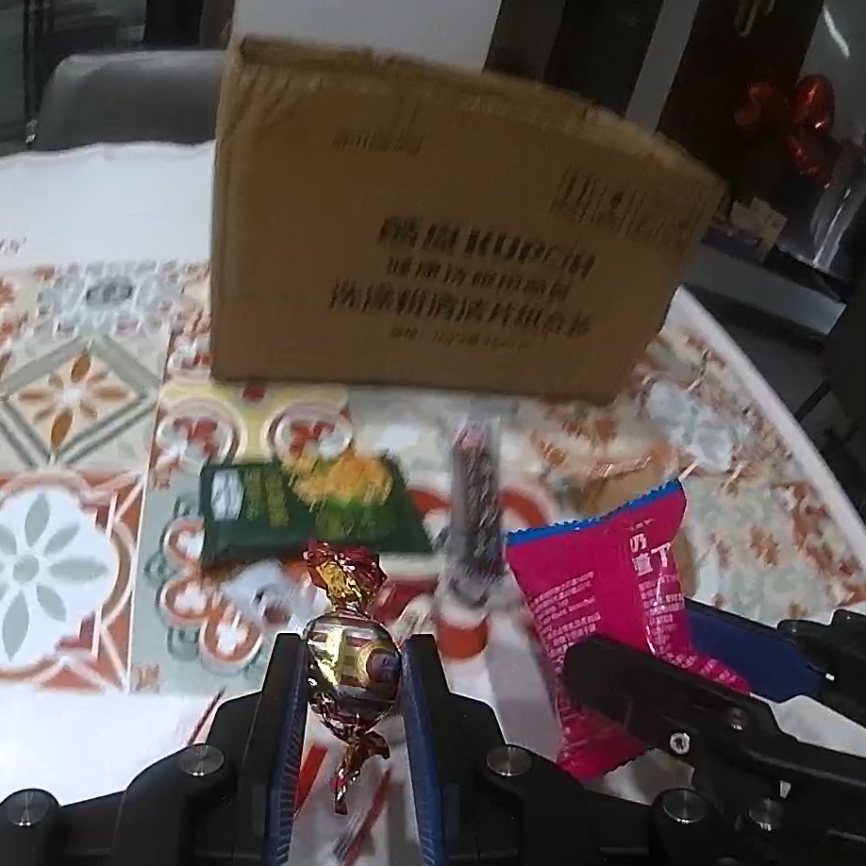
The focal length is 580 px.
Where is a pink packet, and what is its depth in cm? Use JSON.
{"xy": [588, 577], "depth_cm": 14.8}
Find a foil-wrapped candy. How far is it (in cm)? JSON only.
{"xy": [352, 654], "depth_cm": 12.2}
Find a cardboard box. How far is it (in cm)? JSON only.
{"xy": [415, 224], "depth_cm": 21.5}
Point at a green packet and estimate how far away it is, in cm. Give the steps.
Location: (263, 508)
Opposite edges: (201, 513), (412, 500)
Apparent span = √((412 - 201)² + (513 - 500)²) = 211 px
Actual span ≈ 8.4 cm
Depth = focal length · actual span / apparent span = 580 · 8.4 / 211 = 23.1 cm
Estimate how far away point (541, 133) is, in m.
0.183
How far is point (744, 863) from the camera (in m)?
0.054
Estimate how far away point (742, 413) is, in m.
0.359
